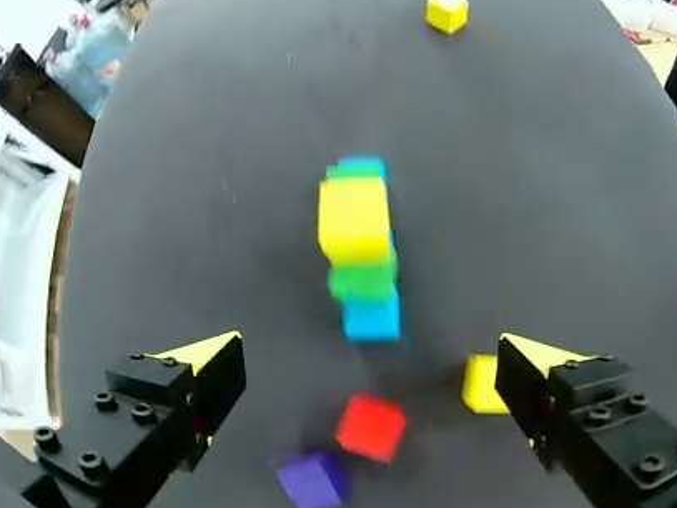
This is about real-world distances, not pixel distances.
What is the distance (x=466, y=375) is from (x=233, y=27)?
17.42 inches

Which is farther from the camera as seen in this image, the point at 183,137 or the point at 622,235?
the point at 183,137

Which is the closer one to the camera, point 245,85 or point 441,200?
point 441,200

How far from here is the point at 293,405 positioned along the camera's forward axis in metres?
0.23

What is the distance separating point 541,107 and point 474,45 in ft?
0.31

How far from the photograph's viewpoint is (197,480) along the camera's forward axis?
21.9cm

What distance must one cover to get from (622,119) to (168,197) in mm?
434

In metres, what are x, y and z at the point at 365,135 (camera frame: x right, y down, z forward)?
(0.021, -0.096, 0.272)

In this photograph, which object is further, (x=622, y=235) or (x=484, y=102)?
(x=484, y=102)

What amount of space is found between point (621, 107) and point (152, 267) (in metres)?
0.46

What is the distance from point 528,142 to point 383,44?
0.17 metres

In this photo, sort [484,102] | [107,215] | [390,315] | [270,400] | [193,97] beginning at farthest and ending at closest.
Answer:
1. [193,97]
2. [107,215]
3. [484,102]
4. [270,400]
5. [390,315]

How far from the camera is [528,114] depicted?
0.25 metres

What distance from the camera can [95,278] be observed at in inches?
11.34

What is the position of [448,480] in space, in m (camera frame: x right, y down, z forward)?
(0.068, 0.154, 0.190)

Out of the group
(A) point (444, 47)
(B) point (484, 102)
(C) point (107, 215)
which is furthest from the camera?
(C) point (107, 215)

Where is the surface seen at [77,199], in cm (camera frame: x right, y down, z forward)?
(-31.1, -5.2, 32.7)

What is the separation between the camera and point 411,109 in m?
0.27

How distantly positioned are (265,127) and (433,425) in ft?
0.90

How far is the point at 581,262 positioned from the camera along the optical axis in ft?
0.69

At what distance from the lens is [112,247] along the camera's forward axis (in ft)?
0.96

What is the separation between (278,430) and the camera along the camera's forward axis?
0.22 meters

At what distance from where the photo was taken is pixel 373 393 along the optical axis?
0.22m
